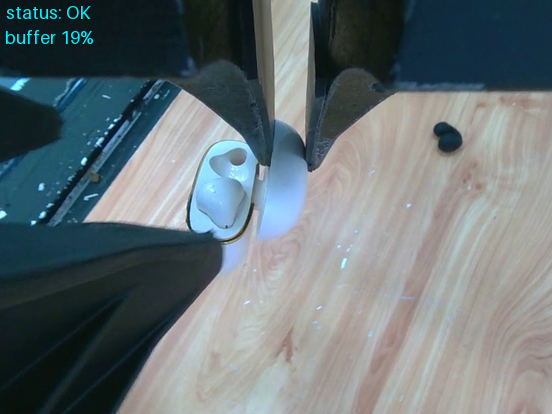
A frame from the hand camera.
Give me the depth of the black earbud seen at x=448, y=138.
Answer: around 302 mm
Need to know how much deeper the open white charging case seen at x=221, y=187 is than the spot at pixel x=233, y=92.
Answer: around 50 mm
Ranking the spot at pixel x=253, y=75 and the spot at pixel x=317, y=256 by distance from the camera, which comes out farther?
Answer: the spot at pixel x=317, y=256
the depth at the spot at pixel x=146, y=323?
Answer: around 90 mm
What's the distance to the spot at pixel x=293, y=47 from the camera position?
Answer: around 365 mm
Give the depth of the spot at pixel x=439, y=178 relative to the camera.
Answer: around 299 mm
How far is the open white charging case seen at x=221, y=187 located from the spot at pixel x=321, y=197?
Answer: around 186 mm
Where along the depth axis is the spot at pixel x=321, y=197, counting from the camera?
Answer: around 306 mm
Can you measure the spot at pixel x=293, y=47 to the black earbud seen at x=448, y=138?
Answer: around 172 mm
